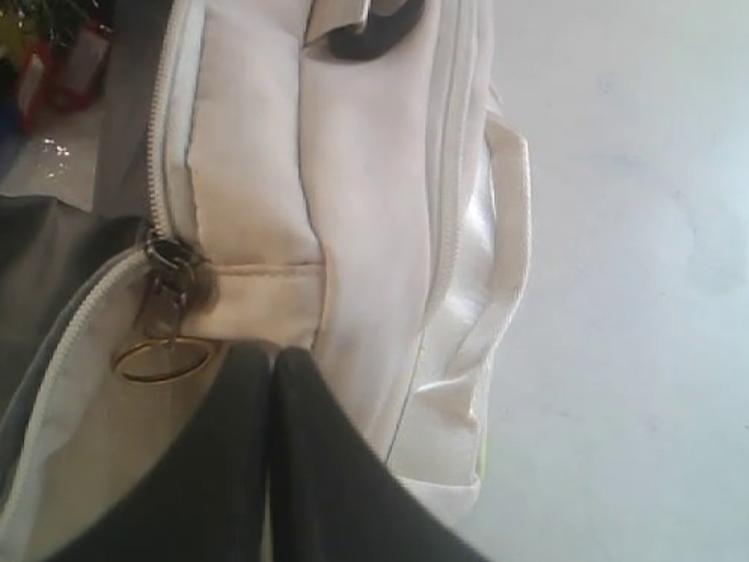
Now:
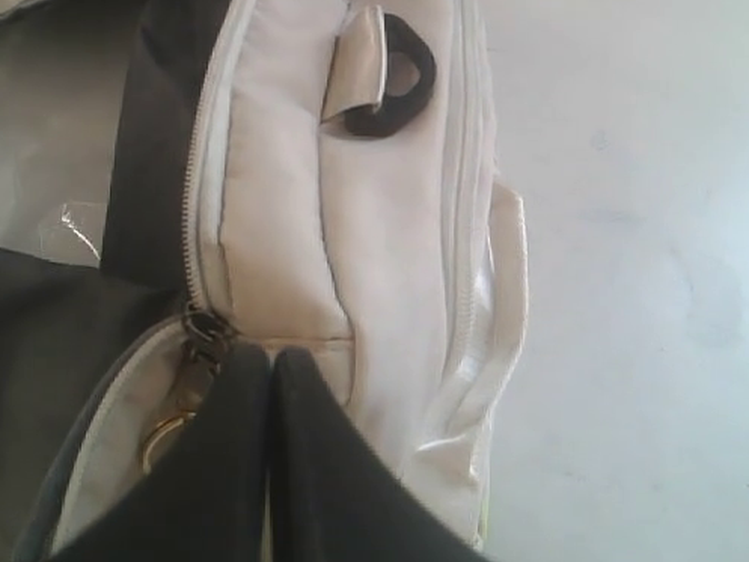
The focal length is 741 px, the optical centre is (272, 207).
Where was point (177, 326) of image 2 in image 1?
[140, 255]
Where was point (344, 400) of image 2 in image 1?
[314, 328]
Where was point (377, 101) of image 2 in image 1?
[361, 20]
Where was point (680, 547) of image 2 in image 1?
[674, 492]
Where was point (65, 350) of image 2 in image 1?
[37, 282]
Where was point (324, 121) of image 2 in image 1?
[308, 44]
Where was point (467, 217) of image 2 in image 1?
[455, 144]
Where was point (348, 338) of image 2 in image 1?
[319, 262]
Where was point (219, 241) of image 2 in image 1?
[186, 164]
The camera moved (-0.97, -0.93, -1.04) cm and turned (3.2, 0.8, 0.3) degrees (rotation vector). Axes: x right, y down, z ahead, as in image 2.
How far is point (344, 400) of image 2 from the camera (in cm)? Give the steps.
Same point in image 1: (314, 328)
Lens distortion: small
Without the rotation = (314, 328) rotated by (-3.2, -0.8, -0.3) degrees = (305, 371)
Disparity in x = 305 - 344 = -39 px
Pixels from centre = 305 - 272 = 33 px
Depth = (focal length × move right - pixels from centre × move ahead) / disparity = (741 × (-0.97) - 33 × (-1.04)) / (-39) = (-718.77 - (-34.32)) / (-39) = -684.45 / (-39) = 17.6 cm
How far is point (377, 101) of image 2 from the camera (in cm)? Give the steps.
Same point in image 1: (361, 20)
Lens distortion: small
Without the rotation = (361, 20) rotated by (-3.2, -0.8, -0.3) degrees = (349, 63)
Disparity in y = 63 - 101 = -38 px
Pixels from centre = 63 - 207 = -144 px
Depth = (focal length × move down - pixels from centre × move ahead) / disparity = (741 × (-0.93) - (-144) × (-1.04)) / (-38) = (-689.13 - 149.76) / (-38) = -838.89 / (-38) = 22.1 cm
